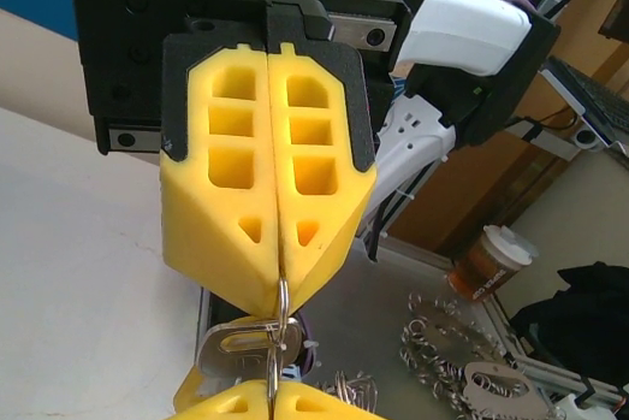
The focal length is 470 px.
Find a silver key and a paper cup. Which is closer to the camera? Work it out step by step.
Silver key: at (235, 345), depth ≈ 11.1 cm
Paper cup: at (486, 261), depth ≈ 82.3 cm
Depths: 11.1 < 82.3
Closer: silver key
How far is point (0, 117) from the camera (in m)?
0.66
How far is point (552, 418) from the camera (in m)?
0.66
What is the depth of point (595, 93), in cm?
62.0
